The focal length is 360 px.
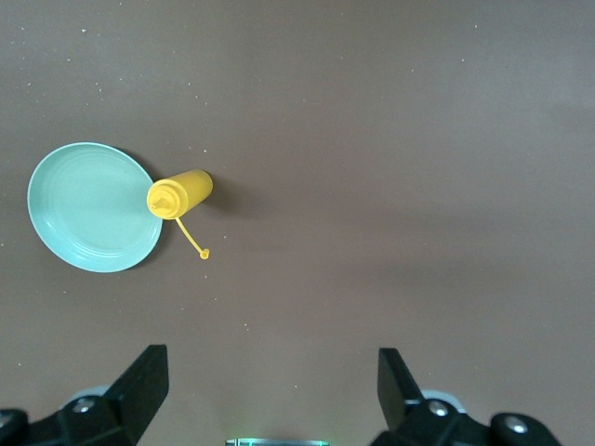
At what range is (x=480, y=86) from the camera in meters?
0.519

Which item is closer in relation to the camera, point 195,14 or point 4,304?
point 195,14

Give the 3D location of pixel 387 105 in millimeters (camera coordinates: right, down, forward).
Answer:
(127, -174, 524)

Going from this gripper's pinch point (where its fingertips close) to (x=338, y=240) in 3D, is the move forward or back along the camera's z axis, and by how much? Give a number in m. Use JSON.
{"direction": "forward", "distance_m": 0.411}

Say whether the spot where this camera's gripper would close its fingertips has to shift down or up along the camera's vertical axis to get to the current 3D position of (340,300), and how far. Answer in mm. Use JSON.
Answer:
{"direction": "down", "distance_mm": 67}

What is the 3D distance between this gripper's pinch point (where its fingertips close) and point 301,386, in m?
0.533

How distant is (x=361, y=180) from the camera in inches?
21.67

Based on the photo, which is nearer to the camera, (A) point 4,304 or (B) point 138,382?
(B) point 138,382

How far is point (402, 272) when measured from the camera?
23.24 inches

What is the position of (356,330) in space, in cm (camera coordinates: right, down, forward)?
(9.7, 18.1, 61.6)

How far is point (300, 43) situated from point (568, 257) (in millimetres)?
546

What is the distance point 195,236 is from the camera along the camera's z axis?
22.46 inches

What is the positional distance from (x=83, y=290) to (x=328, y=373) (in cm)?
44.2

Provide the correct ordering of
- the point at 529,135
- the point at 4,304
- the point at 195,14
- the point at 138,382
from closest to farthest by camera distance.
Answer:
the point at 138,382
the point at 195,14
the point at 529,135
the point at 4,304

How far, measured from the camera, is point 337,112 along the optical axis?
0.525 m

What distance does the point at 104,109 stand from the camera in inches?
20.47

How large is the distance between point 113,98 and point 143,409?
1.671 ft

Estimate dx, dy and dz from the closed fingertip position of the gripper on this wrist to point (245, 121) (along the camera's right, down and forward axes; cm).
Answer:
(-6.8, -21.1, 36.3)

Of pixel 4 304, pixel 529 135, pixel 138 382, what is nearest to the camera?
pixel 138 382

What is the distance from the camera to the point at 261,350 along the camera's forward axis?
2.051ft

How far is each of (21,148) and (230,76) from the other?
33.1 centimetres

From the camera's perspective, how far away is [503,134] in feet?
1.759

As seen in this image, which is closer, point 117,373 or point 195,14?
point 195,14

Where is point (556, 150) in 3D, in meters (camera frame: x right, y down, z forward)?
(0.391, -0.112, 0.543)

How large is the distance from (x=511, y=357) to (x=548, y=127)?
0.394m

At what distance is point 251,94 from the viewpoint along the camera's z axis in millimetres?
517

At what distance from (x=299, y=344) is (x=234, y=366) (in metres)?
0.123
